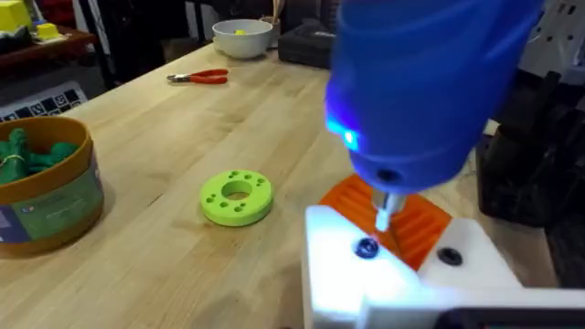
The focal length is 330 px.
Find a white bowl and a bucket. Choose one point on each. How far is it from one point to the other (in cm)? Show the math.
White bowl: pixel (243, 37), depth ≈ 78.2 cm
Bucket: pixel (63, 206), depth ≈ 33.3 cm
Gap across the image ≈ 36.6 cm
Depth gap = 78.2 − 33.3 = 44.9 cm
Straight-line distance = √(gap across the image² + depth gap²) = √(36.6² + 44.9²) = 57.9 cm
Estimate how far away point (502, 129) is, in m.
0.43
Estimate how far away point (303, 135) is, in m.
0.55
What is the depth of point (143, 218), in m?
0.40
